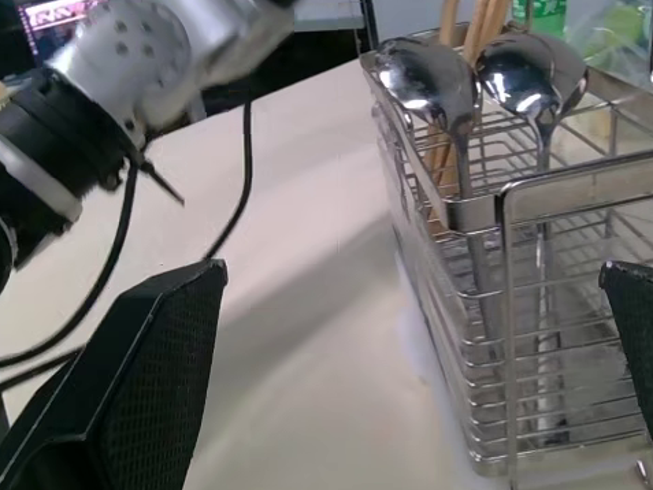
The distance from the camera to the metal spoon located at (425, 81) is 8.1 inches.
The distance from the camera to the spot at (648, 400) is 3.3 inches.
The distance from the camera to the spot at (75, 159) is 9.6 inches.
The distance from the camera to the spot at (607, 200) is 5.7 inches.
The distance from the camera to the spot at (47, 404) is 2.4 inches.
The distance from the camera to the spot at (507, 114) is 8.3 inches.
